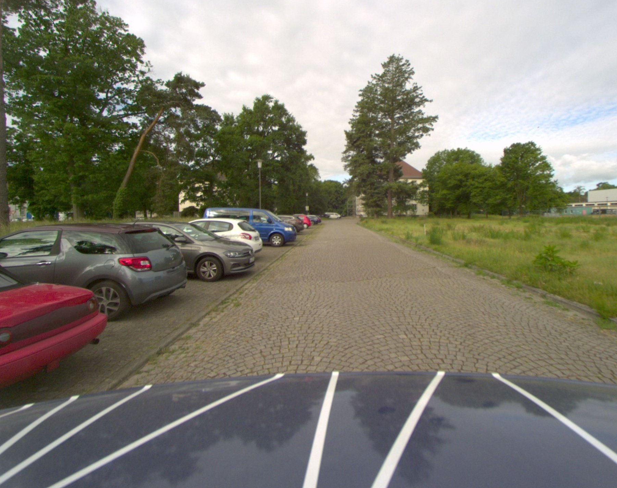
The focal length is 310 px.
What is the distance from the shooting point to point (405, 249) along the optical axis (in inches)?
579

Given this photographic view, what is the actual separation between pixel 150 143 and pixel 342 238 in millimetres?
39078

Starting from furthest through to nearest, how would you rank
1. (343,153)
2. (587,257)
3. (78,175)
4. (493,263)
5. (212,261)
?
(343,153) > (78,175) > (587,257) > (493,263) > (212,261)

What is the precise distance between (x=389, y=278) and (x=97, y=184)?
45682mm

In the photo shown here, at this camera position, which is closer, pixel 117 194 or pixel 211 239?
pixel 211 239

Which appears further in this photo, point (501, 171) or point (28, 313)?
point (501, 171)

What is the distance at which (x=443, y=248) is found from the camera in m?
12.4

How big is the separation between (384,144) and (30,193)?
60.8 m

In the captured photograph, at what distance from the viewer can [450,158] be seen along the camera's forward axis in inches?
2825

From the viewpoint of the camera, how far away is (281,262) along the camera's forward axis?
38.3 feet

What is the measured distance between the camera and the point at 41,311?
132 inches

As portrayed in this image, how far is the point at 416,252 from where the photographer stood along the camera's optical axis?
13.8 metres

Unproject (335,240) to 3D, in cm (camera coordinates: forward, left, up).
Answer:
(1936, -178, 21)

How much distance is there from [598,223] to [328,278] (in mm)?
33084

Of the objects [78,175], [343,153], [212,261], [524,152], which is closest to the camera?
[212,261]

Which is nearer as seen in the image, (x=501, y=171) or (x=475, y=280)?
(x=475, y=280)

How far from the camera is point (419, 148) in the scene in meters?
50.3

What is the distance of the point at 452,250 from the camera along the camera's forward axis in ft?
38.8

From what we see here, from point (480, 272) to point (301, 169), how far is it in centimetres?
5939

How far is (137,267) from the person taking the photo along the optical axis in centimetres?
515

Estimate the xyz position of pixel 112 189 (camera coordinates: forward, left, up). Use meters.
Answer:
(39.85, 23.54, 6.69)

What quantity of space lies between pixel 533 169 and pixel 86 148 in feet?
183

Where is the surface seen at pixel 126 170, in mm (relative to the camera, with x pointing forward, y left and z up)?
(43961, 24323, 10053)
